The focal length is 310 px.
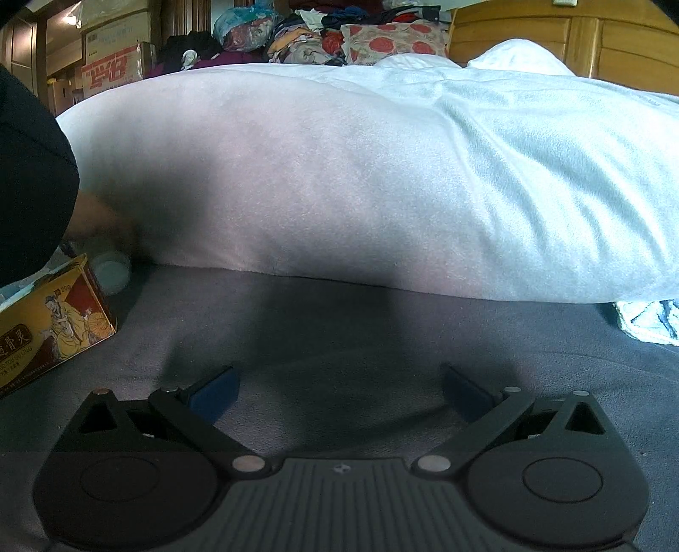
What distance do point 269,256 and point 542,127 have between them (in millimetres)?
215

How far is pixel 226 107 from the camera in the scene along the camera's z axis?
7.70 inches

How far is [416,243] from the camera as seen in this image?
192 mm

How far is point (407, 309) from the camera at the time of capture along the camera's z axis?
19.9 centimetres

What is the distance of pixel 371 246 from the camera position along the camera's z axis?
0.20m

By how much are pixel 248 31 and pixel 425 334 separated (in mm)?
1550

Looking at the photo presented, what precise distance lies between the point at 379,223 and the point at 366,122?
0.07m

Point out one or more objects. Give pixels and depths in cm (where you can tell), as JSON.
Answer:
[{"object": "big white pillow", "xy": [382, 183], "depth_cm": 18.2}, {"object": "yellow printed box", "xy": [51, 323]}, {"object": "dark sleeve", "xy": [30, 183]}, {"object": "round white container", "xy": [111, 274], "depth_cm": 21.0}]

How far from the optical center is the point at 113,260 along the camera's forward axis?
0.730 ft

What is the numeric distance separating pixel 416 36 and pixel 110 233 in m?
1.11

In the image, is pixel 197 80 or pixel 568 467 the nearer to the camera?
pixel 568 467

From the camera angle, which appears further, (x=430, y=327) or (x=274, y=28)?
(x=274, y=28)

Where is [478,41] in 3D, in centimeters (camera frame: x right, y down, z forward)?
(44.5, -81.7, 70.7)

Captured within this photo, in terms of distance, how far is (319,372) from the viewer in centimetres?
16.1

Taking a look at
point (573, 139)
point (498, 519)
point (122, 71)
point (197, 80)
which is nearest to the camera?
point (498, 519)

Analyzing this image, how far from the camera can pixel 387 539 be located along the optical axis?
0.04m

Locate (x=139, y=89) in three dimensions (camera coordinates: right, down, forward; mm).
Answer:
(-208, -212, 226)

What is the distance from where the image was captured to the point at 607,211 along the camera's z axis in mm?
158
